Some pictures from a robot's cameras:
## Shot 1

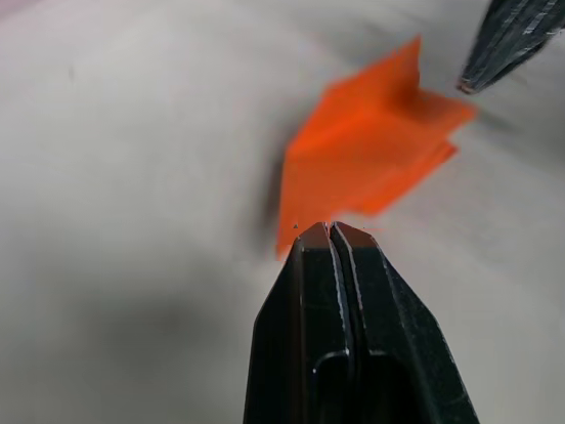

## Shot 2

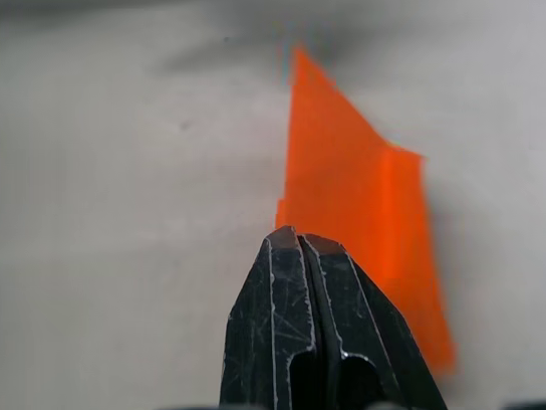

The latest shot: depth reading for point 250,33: 21 centimetres
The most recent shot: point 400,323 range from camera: 7 centimetres
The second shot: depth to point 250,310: 7 centimetres
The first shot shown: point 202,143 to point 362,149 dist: 8 centimetres
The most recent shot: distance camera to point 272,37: 21 centimetres
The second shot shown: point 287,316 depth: 6 centimetres
